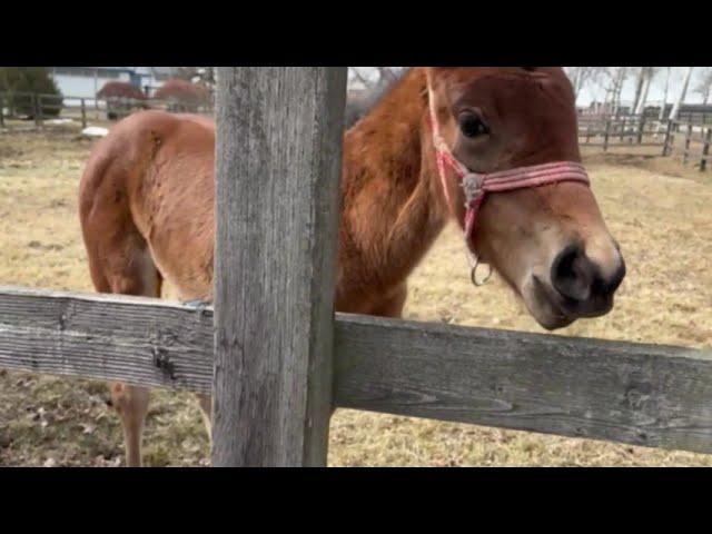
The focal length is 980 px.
Q: Does the brown horse measure wider than 0.1 m across? True or false?
A: true
Q: Tell me how wide the fence post at column 276, row 264 is. Answer in metres. Leave out the unit.
A: 0.14
Q: Distance of the halter noseband at column 493, row 179 relative to the fence post at column 276, row 264, in metres? Leave out the unit.
A: 0.43
